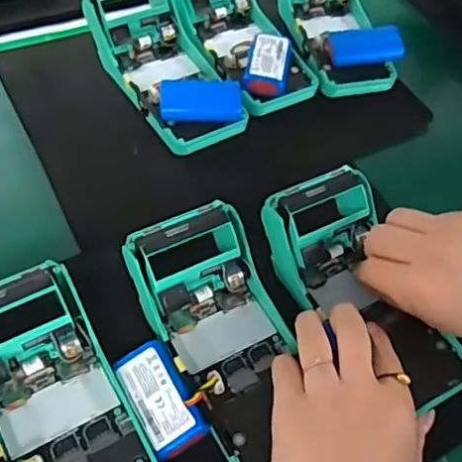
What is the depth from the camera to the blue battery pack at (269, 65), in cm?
53.7
